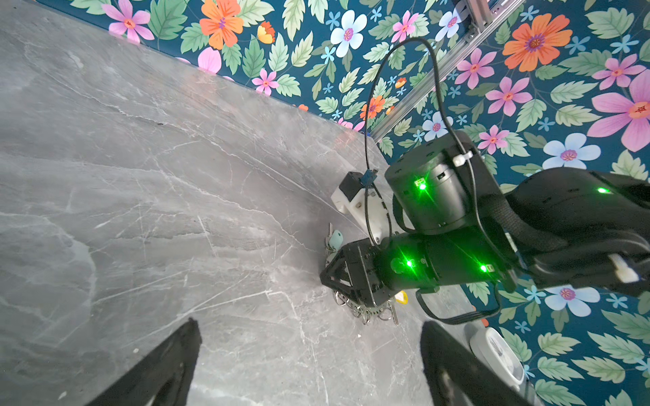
I'd like the distance from the camera to pixel (124,346).
A. 175 mm
B. 356 mm
C. 509 mm
D. 249 mm
=> A
Tell me which of pixel (158,316) and pixel (198,81) is more distant from the lens.
A. pixel (198,81)
B. pixel (158,316)
=> A
Which of these two is further from the camera: pixel (53,359), pixel (294,209)?
A. pixel (294,209)
B. pixel (53,359)
=> A
Give the depth of pixel (539,37) relative to the camera.
A. 552 mm
B. 299 mm
=> A
Where along the depth axis is pixel (323,260), counting from the camera?
A. 351 mm
B. 162 mm
C. 238 mm
=> A
Not the pixel distance, the real one: how far is pixel (124,346) from pixel (158,316)?
A. 28 mm
B. 16 mm
=> A
How far apart, point to point, are pixel (198,81) and pixel (294,209)?
A. 464 mm
B. 263 mm
=> B
How far apart are pixel (323,260) and pixel (53,359) in real space, point to point?
A. 475 mm
B. 277 mm
=> B
